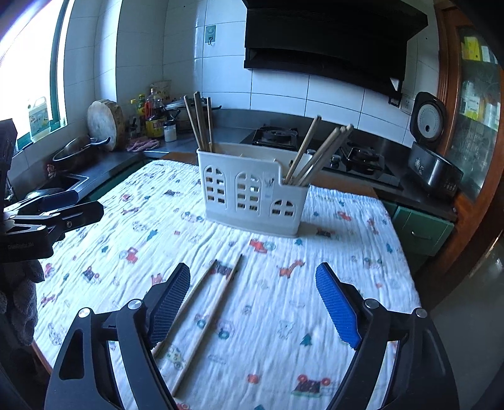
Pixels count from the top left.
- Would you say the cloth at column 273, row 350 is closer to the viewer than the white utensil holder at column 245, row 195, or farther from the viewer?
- closer
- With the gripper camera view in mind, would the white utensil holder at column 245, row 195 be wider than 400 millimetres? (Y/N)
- N
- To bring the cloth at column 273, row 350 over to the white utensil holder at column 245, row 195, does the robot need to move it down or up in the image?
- up
